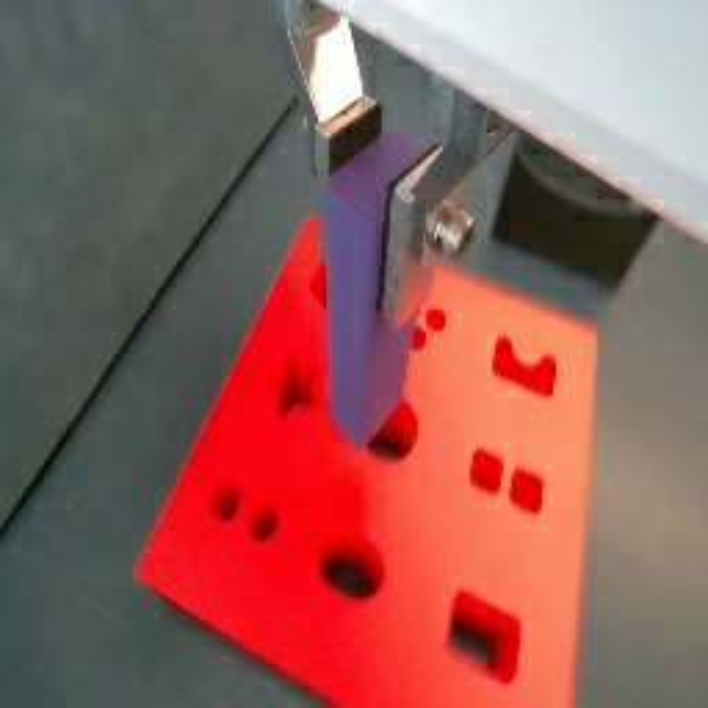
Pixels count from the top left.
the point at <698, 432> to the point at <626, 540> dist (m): 0.10
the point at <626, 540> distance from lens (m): 0.30
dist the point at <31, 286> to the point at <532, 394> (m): 0.35
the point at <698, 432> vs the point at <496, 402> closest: point at <496, 402>
